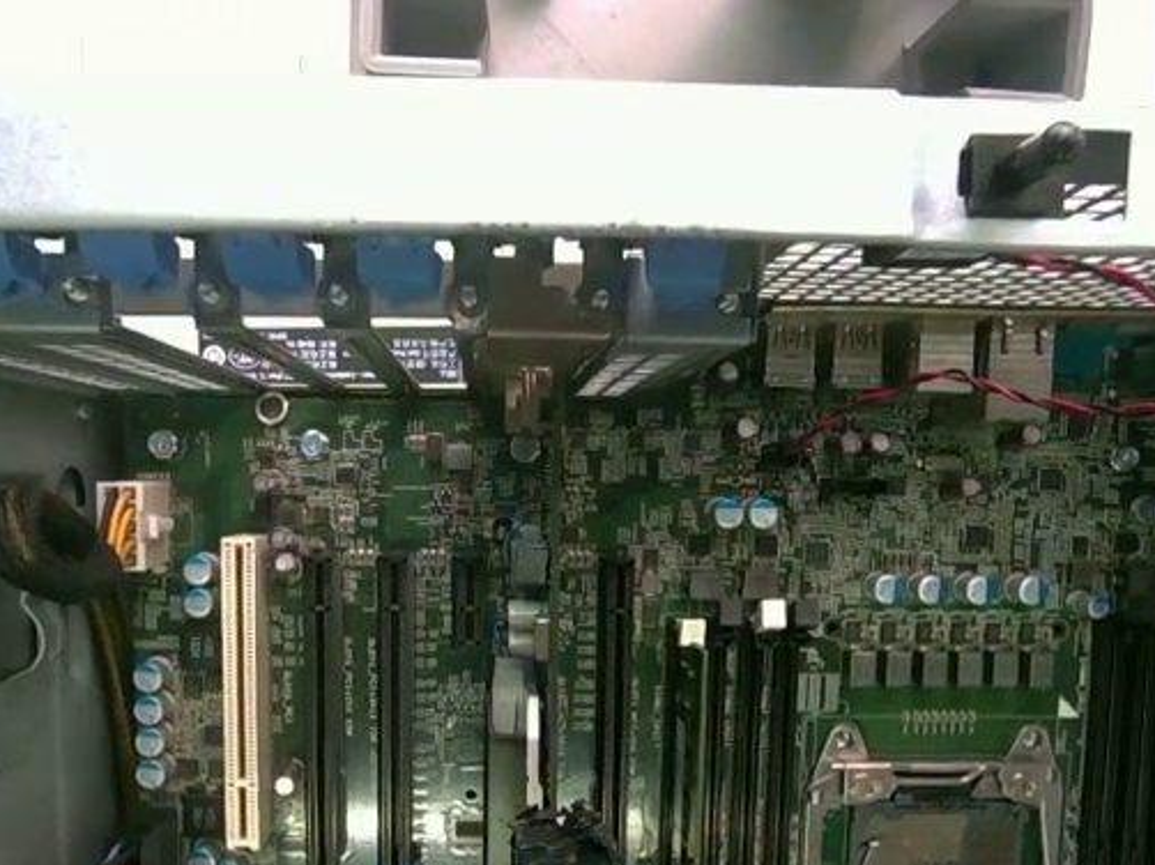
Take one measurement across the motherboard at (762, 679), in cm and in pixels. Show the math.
True span ≈ 27.6 cm
Edges: (138, 659), (1101, 690)
Span in pixels = √((1101 − 138)² + (690 − 659)²) = 963 px
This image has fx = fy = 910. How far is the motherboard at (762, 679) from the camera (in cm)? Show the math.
Depth = focal length × true span ÷ span in pixels = 910 × 27.6 ÷ 963 = 26.1 cm
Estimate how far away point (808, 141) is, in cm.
10.1
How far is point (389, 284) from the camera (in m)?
0.134
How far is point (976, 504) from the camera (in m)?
0.256
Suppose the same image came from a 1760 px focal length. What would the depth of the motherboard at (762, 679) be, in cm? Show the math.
Depth = focal length × true span ÷ span in pixels = 1760 × 27.6 ÷ 963 = 50.4 cm
